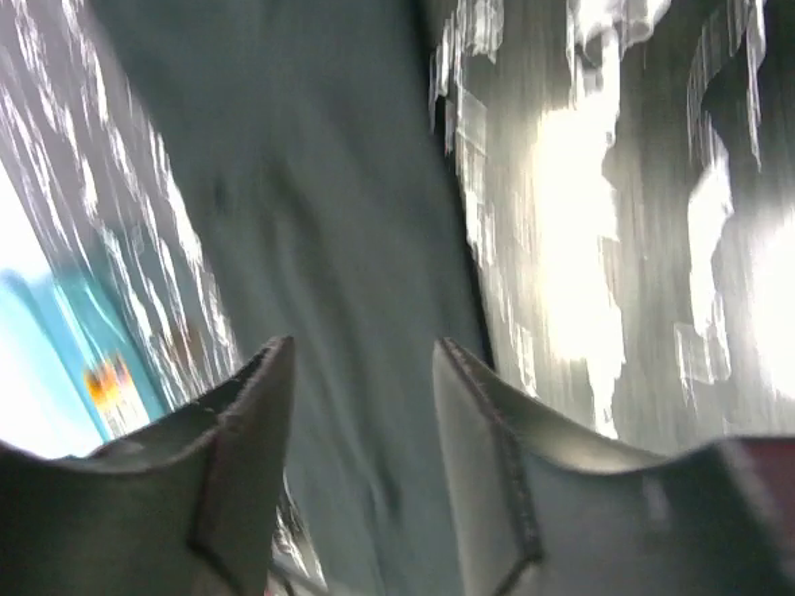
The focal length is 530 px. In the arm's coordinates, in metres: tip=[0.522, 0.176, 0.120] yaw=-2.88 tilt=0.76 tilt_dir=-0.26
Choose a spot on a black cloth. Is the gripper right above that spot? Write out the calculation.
Black cloth: pixel (275, 64)
Going straight down, the gripper lands at: (532, 222)
Error right in the image ≈ -0.150 m
Error up in the image ≈ 0.052 m
Image right, in the arm's axes = (cos(yaw), sin(yaw)) = (cos(-2.88), sin(-2.88)) = (-0.966, -0.259)
Image up, in the arm's axes = (-sin(yaw), cos(yaw)) = (0.259, -0.966)
Move = error right * image right + error up * image up = -0.150 * (-0.966, -0.259) + 0.052 * (0.259, -0.966) = (0.158, -0.011) m
New position = tip + move = (0.522, 0.176) + (0.158, -0.011) = (0.680, 0.165) m
Distance to move = sqrt(0.158^2 + (-0.011)^2) = 0.158 m
Lined up (within 0.02 m)? 0.158 >= 0.02, so no
